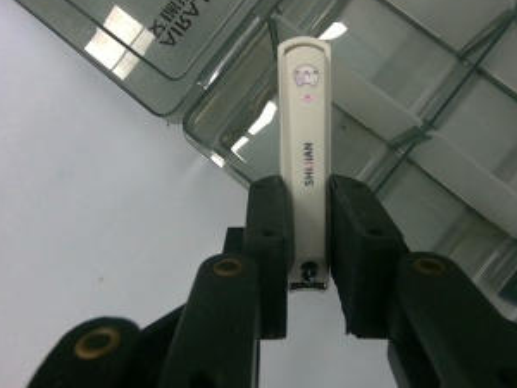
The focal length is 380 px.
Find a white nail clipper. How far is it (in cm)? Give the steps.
Location: (304, 52)
Edges: (304, 38), (304, 288)
Apparent size = 288 - 38 = 250 px
Real size ≈ 6.3 cm
Distance = focal length * real size / apparent size = 380 * 6.3 / 250 = 9.6 cm
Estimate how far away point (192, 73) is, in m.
0.147
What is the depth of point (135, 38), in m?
0.157
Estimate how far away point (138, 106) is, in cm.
17.1
